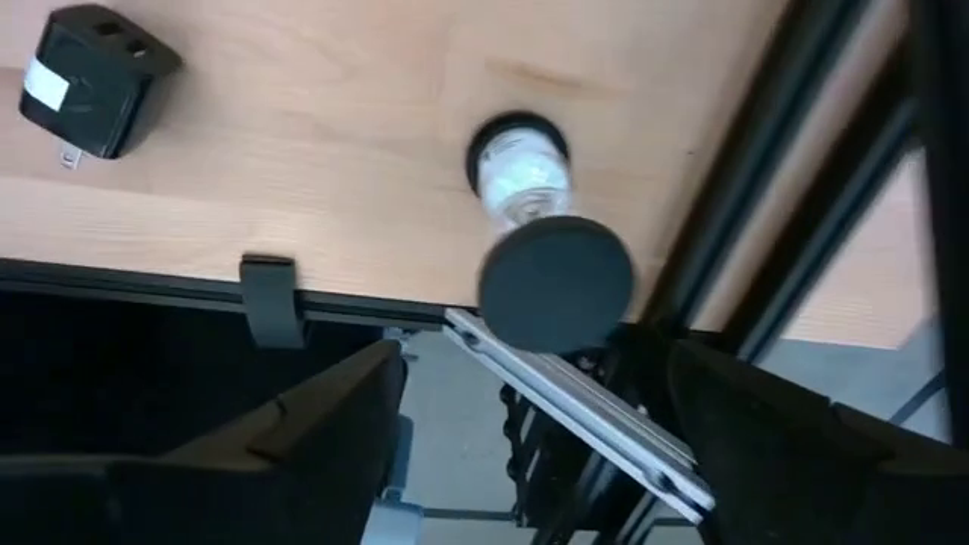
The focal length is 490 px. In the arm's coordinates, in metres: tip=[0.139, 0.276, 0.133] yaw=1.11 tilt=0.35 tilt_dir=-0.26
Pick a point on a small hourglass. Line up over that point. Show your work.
Small hourglass: pixel (548, 273)
Where the gripper would land: (514, 246)
Offset right in the image ≈ 0.010 m
Offset up in the image ≈ -0.009 m
Image right, in the arm's axes = (cos(yaw), sin(yaw)) = (cos(1.11), sin(1.11)) = (0.445, 0.896)
Image up, in the arm's axes = (-sin(yaw), cos(yaw)) = (-0.896, 0.445)
Move = offset right × image right + offset up × image up = 0.010 × (0.445, 0.896) + (-0.009) × (-0.896, 0.445) = (0.013, 0.005) m
Target = tip + move = (0.139, 0.276) + (0.013, 0.005) = (0.152, 0.281) m
Distance to move = √(0.013² + 0.005²) = 0.014 m
Lined up before moving (within 0.02 m)? 0.014 < 0.02, so yes
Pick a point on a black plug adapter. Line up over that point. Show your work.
Black plug adapter: pixel (94, 82)
Where the gripper would land: (514, 246)
Offset right in the image ≈ -0.139 m
Offset up in the image ≈ 0.027 m
Image right, in the arm's axes = (cos(yaw), sin(yaw)) = (cos(1.11), sin(1.11)) = (0.445, 0.896)
Image up, in the arm's axes = (-sin(yaw), cos(yaw)) = (-0.896, 0.445)
Move = offset right × image right + offset up × image up = -0.139 × (0.445, 0.896) + 0.027 × (-0.896, 0.445) = (-0.086, -0.113) m
Target = tip + move = (0.139, 0.276) + (-0.086, -0.113) = (0.053, 0.163) m
Distance to move = √((-0.086)² + (-0.113)²) = 0.142 m
Lined up before moving (within 0.02 m)? 0.142 ≥ 0.02, so no
